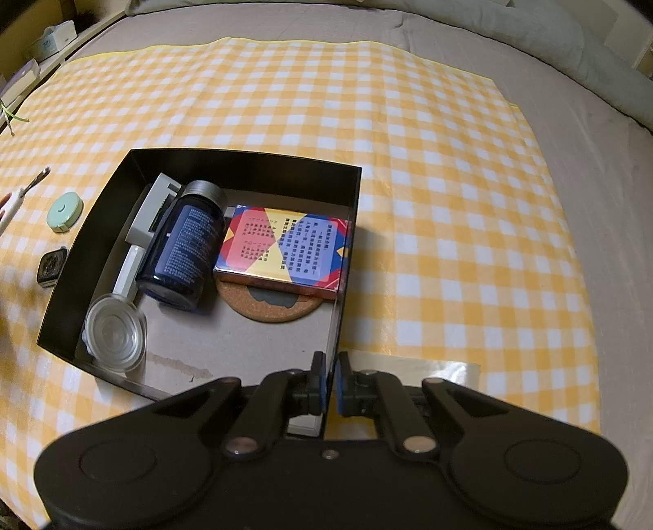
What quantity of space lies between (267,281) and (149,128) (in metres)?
0.298

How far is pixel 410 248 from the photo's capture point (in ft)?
0.854

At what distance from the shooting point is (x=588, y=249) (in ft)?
0.964

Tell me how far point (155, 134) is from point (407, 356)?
379 mm

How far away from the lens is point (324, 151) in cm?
30.0

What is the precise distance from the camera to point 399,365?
216 mm

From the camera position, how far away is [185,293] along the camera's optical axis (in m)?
0.188

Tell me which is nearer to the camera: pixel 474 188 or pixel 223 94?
pixel 474 188

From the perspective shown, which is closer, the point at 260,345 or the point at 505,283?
the point at 260,345

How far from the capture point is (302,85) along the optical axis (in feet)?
1.163

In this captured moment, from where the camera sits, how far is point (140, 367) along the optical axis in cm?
19.7

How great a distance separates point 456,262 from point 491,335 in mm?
73

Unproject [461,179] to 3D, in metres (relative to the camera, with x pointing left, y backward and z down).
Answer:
(-0.144, -0.305, -0.115)

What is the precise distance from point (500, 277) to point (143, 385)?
1.058 ft

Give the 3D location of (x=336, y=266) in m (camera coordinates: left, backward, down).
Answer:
(-0.002, -0.215, -0.012)

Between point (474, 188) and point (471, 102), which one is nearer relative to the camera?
point (474, 188)

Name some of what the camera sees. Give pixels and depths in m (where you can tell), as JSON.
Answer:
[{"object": "watch", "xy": [50, 265]}, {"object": "coloured carton", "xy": [285, 249], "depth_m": 0.217}, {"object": "cloth", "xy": [408, 142], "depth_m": 0.317}, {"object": "clear lid", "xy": [114, 330]}, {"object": "green tape measure", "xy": [64, 213]}, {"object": "box", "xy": [245, 162], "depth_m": 0.216}]

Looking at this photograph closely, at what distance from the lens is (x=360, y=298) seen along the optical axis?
0.781 feet
